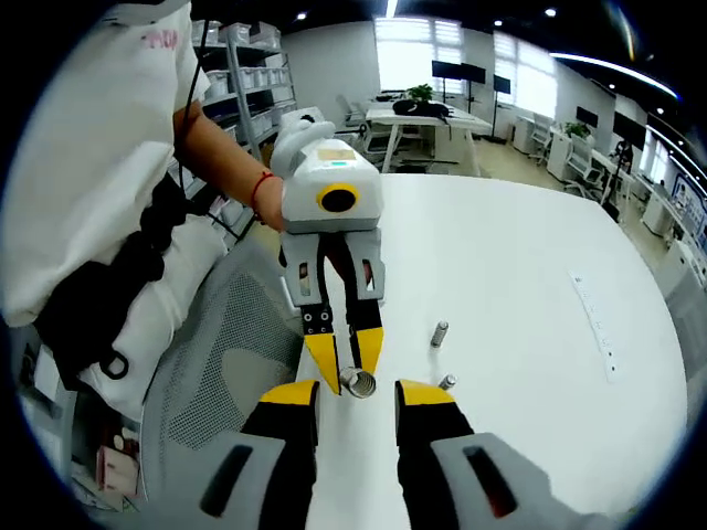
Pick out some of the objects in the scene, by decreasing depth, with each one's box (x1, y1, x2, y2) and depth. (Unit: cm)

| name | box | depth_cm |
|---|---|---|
| green potted plant | [408, 84, 433, 102] | 214.8 |
| white desk | [366, 105, 492, 176] | 178.3 |
| black bag | [393, 99, 450, 125] | 171.3 |
| gray mesh chair | [140, 237, 304, 500] | 30.4 |
| silver metal cylinder | [431, 321, 449, 348] | 29.5 |
| silver metal cylinder | [439, 374, 457, 390] | 24.5 |

